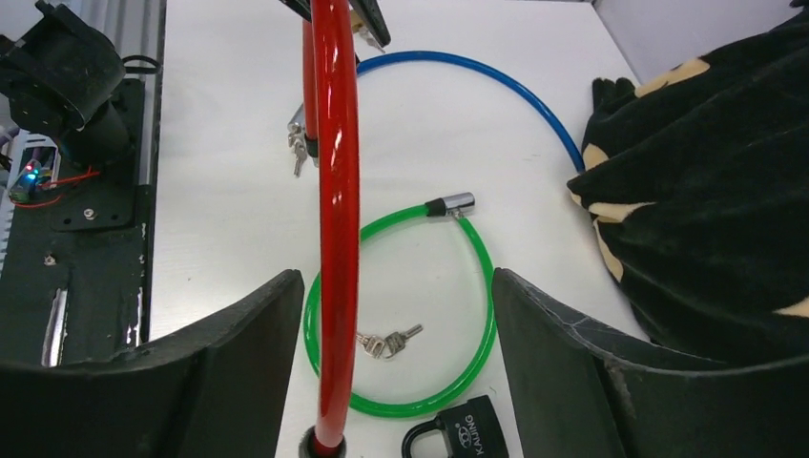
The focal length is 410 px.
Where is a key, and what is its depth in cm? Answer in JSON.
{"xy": [397, 339], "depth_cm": 40.4}
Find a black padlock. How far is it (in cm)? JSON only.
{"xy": [467, 424], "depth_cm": 35.8}
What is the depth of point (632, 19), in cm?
69.1
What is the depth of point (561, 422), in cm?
8.4
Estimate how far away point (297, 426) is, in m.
0.358
